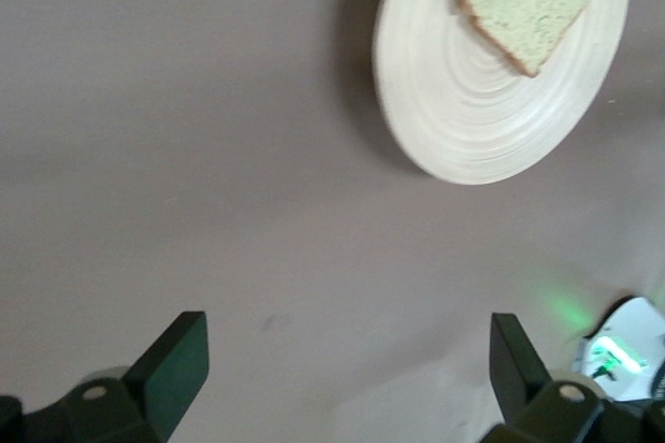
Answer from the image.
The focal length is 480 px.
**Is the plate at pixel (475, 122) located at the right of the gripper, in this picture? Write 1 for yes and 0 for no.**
1

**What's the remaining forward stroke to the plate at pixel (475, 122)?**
That'd be 13.1 inches.

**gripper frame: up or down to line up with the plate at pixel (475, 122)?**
It's up.

